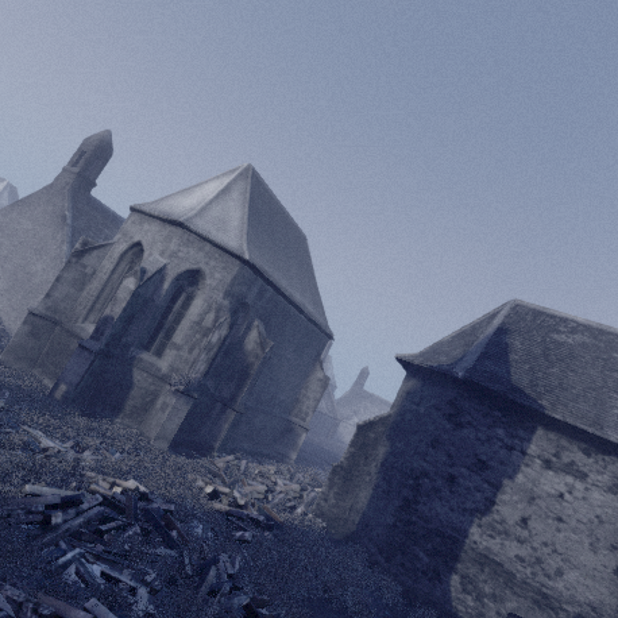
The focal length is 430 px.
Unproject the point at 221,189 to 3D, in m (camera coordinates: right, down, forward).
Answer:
(-3.69, -5.09, 18.19)

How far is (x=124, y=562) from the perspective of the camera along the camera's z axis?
7892 mm

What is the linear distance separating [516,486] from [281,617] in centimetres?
854

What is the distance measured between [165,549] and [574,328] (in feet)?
52.9

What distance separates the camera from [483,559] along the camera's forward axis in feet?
43.1

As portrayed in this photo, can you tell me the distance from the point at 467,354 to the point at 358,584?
27.7 feet

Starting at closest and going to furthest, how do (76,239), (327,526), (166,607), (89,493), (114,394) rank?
(166,607), (89,493), (114,394), (327,526), (76,239)

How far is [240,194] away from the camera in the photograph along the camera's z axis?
18677 mm

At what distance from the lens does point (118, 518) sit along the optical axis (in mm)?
8713

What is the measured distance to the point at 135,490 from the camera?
10.2 meters

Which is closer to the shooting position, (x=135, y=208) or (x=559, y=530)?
(x=559, y=530)

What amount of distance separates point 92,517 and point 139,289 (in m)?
8.25

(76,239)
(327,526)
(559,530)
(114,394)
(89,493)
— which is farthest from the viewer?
(76,239)

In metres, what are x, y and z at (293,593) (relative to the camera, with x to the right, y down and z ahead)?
(-0.34, 6.17, 9.59)

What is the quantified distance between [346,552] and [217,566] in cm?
634

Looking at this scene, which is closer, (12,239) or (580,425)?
(580,425)

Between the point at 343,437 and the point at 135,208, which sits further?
the point at 343,437

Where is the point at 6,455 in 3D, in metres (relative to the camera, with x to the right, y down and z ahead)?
(-6.25, 3.01, 9.05)

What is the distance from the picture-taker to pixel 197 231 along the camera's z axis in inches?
633

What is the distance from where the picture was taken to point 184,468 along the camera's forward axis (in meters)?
13.4

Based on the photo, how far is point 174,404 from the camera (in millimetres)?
14897

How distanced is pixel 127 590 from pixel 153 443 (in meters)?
8.16

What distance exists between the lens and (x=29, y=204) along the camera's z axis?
26852 millimetres
